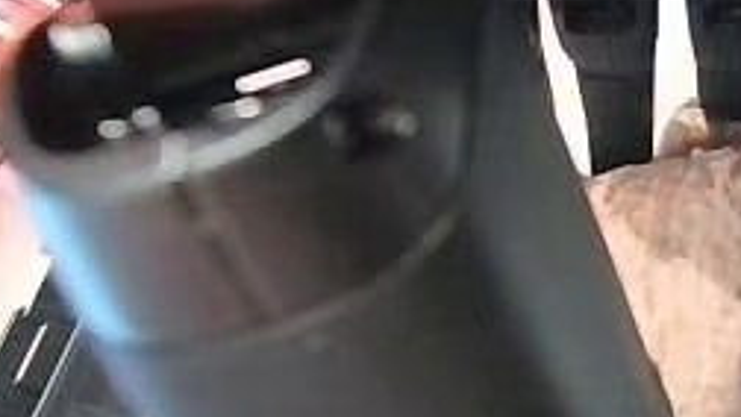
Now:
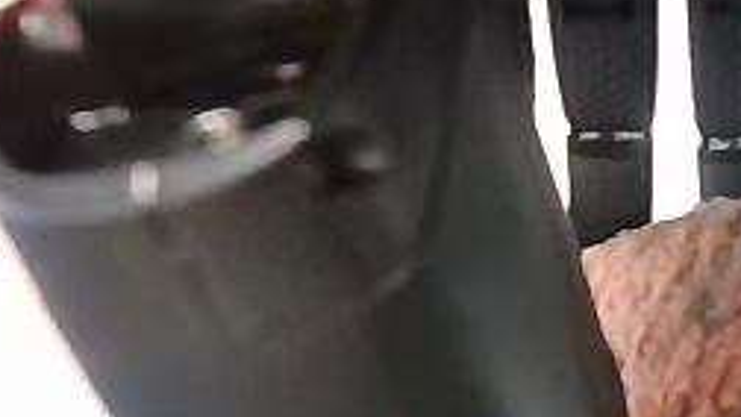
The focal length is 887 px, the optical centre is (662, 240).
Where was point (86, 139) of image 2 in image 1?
on the gripper
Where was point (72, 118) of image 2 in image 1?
on the gripper
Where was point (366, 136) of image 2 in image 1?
on the gripper
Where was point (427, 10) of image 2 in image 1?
on the gripper
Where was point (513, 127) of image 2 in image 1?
on the gripper
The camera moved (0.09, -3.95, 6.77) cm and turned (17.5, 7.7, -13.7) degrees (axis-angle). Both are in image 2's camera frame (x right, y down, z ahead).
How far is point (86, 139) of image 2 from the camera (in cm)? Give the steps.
In image 1: it moves with the camera, so can't triangulate
Depth ≈ 5.1 cm
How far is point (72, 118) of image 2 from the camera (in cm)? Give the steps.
In image 1: it moves with the camera, so can't triangulate
Depth ≈ 5.2 cm
